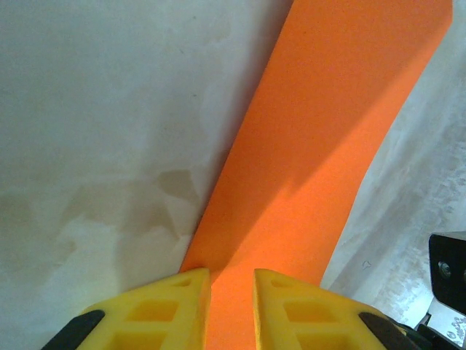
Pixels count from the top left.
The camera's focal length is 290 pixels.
the orange sheet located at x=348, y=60 forward offset from fingertips along the approach axis: 4.3 centimeters
sideways offset of the orange sheet from fingertips: right by 4.3 centimeters
the orange sheet vertical displacement from gripper boresight, wrist camera: up by 6.5 centimeters
